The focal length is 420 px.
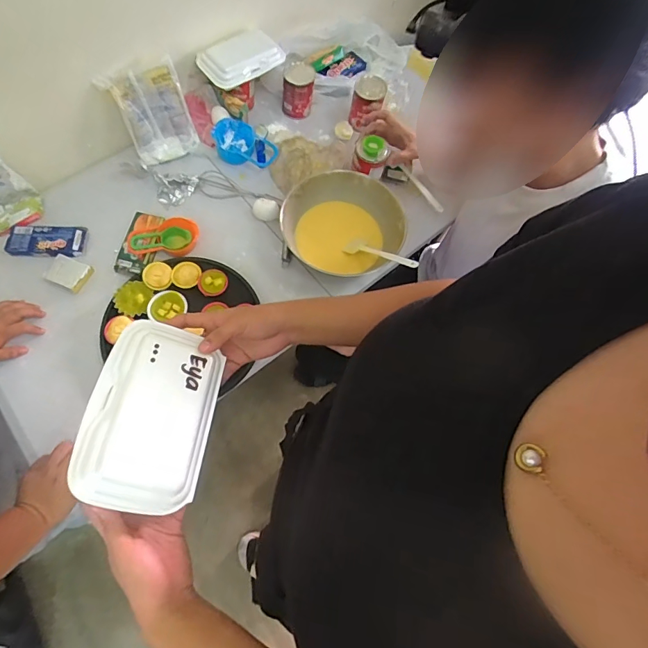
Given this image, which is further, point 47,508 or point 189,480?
point 47,508

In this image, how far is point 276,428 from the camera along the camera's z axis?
125.0 centimetres

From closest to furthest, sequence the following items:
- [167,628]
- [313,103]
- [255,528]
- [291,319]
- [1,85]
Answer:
[167,628]
[291,319]
[1,85]
[313,103]
[255,528]

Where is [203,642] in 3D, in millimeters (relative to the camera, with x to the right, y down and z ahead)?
(-107, 276, 378)

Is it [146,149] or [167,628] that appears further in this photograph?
[146,149]

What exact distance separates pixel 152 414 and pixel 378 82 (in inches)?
31.04

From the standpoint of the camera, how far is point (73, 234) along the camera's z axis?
0.763 meters

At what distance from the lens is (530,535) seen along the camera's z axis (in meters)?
0.201

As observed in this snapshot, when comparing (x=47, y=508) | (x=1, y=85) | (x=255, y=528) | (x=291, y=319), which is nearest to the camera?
(x=291, y=319)

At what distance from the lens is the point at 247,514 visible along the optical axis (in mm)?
1269

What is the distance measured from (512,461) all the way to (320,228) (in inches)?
26.08

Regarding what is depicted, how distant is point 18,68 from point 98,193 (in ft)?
0.786

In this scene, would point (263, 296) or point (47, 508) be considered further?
point (263, 296)

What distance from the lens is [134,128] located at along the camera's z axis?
78.7 cm

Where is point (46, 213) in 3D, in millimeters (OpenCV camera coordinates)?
(-547, -218, 783)

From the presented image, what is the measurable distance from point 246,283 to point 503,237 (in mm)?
448

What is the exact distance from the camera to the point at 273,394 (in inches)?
52.31

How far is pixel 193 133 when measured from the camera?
2.792 feet

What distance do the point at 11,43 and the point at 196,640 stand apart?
0.897 meters

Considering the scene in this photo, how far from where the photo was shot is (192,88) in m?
0.869

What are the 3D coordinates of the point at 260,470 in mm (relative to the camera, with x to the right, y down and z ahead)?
(-193, 433, 1275)

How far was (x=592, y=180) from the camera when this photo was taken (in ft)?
1.931

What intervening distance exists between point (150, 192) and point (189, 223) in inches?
4.70
